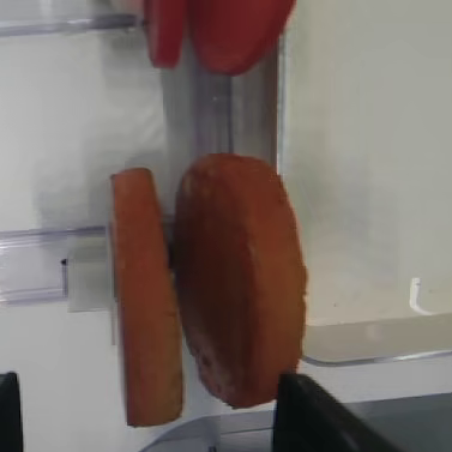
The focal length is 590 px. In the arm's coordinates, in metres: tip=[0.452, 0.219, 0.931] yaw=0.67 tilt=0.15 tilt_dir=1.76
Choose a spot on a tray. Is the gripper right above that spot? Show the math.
Tray: pixel (403, 108)
Where the gripper would land: (134, 312)
Error right in the image ≈ 0.126 m
Error up in the image ≈ 0.059 m
Image right, in the arm's axes = (cos(yaw), sin(yaw)) = (cos(0.67), sin(0.67)) = (0.784, 0.621)
Image up, in the arm's axes = (-sin(yaw), cos(yaw)) = (-0.621, 0.784)
Move = error right * image right + error up * image up = 0.126 * (0.784, 0.621) + 0.059 * (-0.621, 0.784) = (0.062, 0.125) m
New position = tip + move = (0.452, 0.219) + (0.062, 0.125) = (0.514, 0.344) m
Distance to move = sqrt(0.062^2 + 0.125^2) = 0.140 m
Lined up (within 0.02 m)? 0.140 >= 0.02, so no
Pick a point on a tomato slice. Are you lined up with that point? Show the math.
Tomato slice: pixel (235, 32)
Where the gripper would land: (134, 312)
Error right in the image ≈ 0.035 m
Error up in the image ≈ 0.082 m
Image right, in the arm's axes = (cos(yaw), sin(yaw)) = (cos(0.67), sin(0.67)) = (0.784, 0.621)
Image up, in the arm's axes = (-sin(yaw), cos(yaw)) = (-0.621, 0.784)
Move = error right * image right + error up * image up = 0.035 * (0.784, 0.621) + 0.082 * (-0.621, 0.784) = (-0.023, 0.086) m
New position = tip + move = (0.452, 0.219) + (-0.023, 0.086) = (0.429, 0.305) m
Distance to move = sqrt((-0.023)^2 + 0.086^2) = 0.089 m
Lined up (within 0.02 m)? 0.089 >= 0.02, so no
